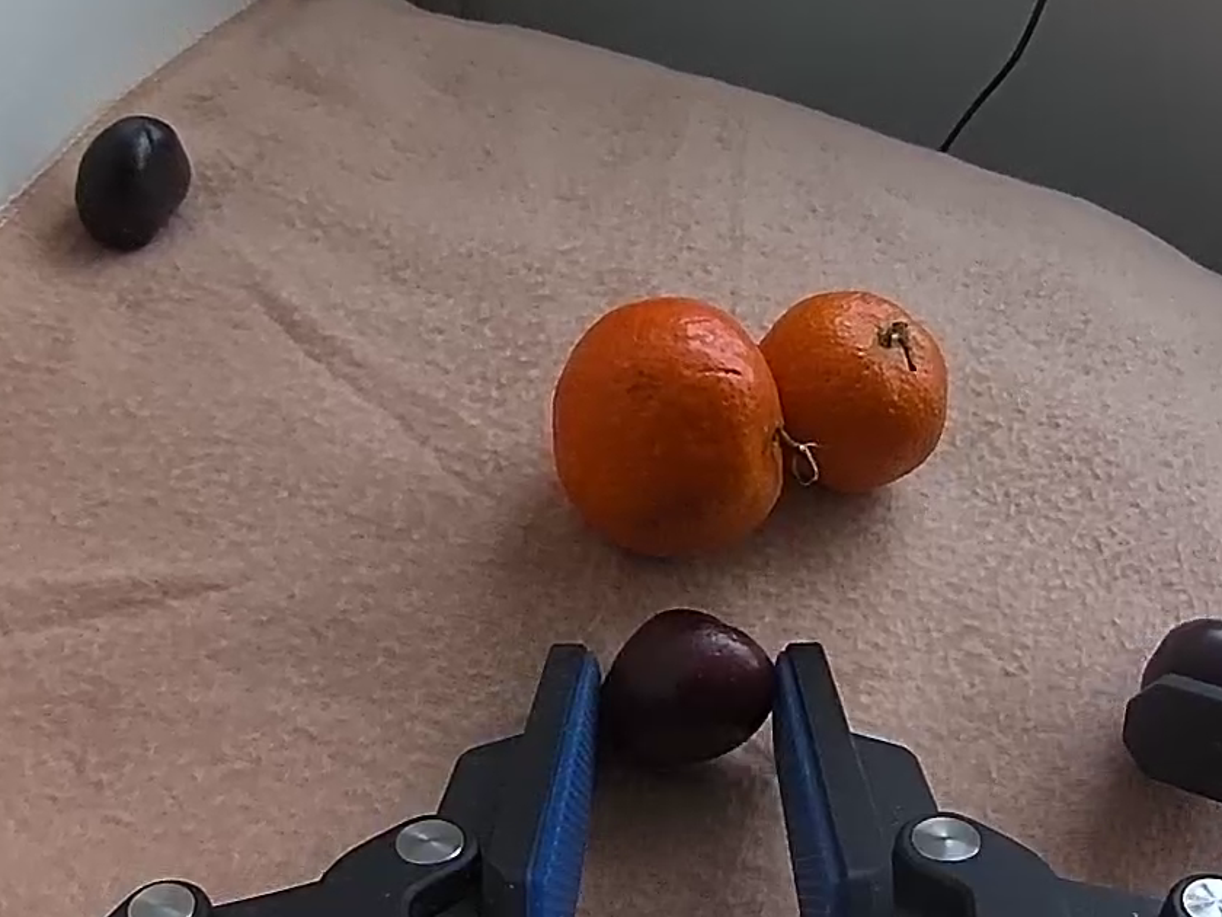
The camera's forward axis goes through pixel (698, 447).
[request] What translation vector, in metres, points from the camera to the dark red round plum? Axes: x right, y down, z forward.
[reply] (0.000, 0.031, 0.113)
